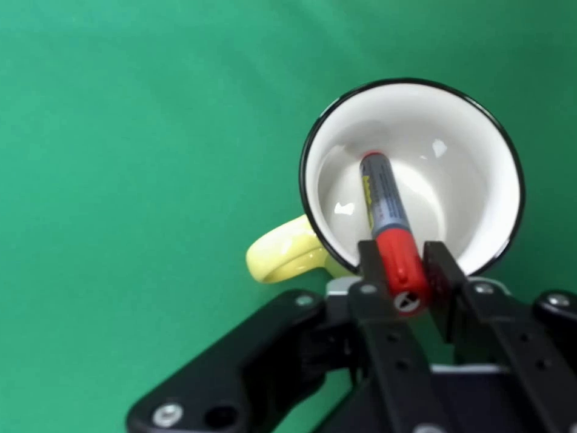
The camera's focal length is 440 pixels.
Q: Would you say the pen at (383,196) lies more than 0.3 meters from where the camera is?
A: no
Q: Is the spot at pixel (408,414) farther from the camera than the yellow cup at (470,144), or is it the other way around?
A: the yellow cup at (470,144)
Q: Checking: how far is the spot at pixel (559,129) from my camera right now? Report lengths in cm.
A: roughly 28 centimeters
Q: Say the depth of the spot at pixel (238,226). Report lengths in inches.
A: roughly 11 inches
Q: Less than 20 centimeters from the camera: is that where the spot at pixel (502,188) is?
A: yes
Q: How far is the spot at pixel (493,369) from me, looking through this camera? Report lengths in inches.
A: roughly 4 inches
